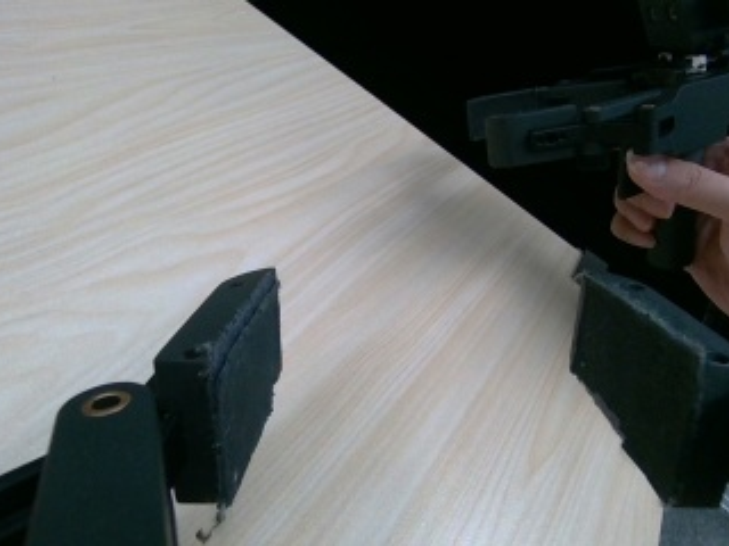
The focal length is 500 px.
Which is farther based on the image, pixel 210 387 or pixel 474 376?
pixel 474 376

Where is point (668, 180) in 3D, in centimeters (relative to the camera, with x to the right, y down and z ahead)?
(14.5, -4.4, 22.8)

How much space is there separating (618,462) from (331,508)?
0.154m

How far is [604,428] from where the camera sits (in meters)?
0.254

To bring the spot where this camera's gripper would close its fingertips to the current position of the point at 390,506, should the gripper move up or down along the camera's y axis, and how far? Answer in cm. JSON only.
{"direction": "down", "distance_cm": 8.1}

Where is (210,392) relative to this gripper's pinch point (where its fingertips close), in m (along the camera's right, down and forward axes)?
(-0.036, 0.009, -0.043)

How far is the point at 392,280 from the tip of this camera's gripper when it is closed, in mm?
157

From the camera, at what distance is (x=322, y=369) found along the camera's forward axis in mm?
217

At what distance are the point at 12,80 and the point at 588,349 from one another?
30.6 cm

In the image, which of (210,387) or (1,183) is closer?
(210,387)

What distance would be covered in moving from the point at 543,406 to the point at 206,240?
18.8 cm

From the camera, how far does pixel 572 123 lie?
0.727ft

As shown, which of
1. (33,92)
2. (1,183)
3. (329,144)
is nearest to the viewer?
(1,183)

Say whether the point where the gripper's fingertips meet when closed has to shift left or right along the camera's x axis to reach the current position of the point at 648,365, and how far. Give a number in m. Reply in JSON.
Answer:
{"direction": "right", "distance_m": 0.031}

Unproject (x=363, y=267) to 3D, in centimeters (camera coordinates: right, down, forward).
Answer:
(0.0, -0.3, 26.9)

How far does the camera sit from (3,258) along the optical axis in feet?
0.646

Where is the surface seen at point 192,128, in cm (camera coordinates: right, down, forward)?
(-10.1, -8.5, 29.3)

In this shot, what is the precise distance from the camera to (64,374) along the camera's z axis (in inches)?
6.96

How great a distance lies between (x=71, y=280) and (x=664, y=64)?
11.71 inches

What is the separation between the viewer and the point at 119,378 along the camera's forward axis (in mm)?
182

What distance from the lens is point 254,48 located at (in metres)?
0.383

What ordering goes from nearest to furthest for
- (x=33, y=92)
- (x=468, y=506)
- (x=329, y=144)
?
(x=468, y=506) → (x=33, y=92) → (x=329, y=144)

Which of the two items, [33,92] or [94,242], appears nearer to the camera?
[94,242]

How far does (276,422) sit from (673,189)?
0.210 meters

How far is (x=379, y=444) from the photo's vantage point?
20.2 cm

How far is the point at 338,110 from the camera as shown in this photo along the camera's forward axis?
0.369m

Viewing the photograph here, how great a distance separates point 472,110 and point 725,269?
0.550 feet
